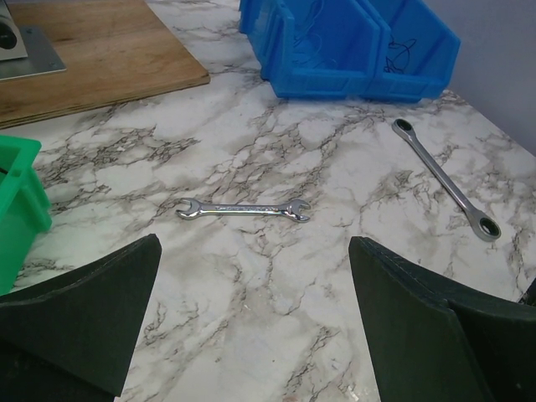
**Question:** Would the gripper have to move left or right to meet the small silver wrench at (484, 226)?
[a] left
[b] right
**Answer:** b

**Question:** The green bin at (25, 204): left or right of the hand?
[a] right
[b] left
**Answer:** b

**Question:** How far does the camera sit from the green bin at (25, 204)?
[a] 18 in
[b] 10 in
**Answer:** b

